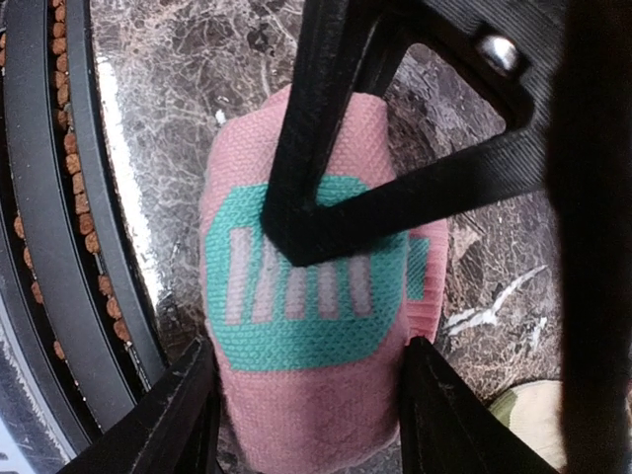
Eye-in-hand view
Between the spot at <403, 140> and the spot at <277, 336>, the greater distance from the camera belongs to the spot at <403, 140>.
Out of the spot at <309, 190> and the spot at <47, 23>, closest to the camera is the spot at <309, 190>.
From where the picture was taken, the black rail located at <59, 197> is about 10 cm away.
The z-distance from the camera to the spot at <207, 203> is 8 cm.
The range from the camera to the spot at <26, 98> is 9 cm.
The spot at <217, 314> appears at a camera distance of 8 cm.
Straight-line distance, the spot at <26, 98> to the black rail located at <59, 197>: 4 cm.
